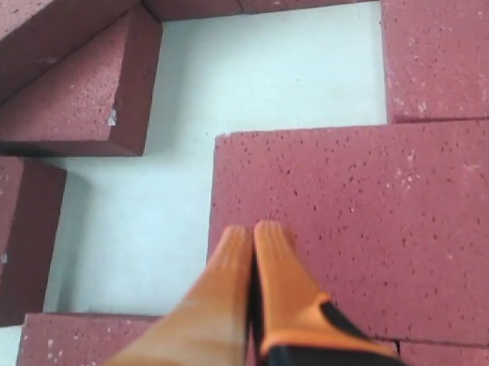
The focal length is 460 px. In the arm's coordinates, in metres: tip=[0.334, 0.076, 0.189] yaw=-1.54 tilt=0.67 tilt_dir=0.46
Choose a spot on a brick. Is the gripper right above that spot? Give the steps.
Brick: at (473, 43)
Where the gripper would land: (338, 256)
Gap right in the image ≈ 0.083 m
Gap up in the image ≈ 0.128 m
Image right, in the arm's axes = (cos(yaw), sin(yaw)) = (cos(-1.54), sin(-1.54)) = (0.031, -1.000)
Image up, in the arm's axes = (-sin(yaw), cos(yaw)) = (1.000, 0.031)
Move = gap right × image right + gap up × image up = 0.083 × (0.031, -1.000) + 0.128 × (1.000, 0.031) = (0.131, -0.079) m
New position = tip + move = (0.334, 0.076) + (0.131, -0.079) = (0.465, -0.003) m
Distance to move = √(0.131² + (-0.079)²) = 0.153 m
Lined up (within 0.02 m)? 0.153 ≥ 0.02, so no
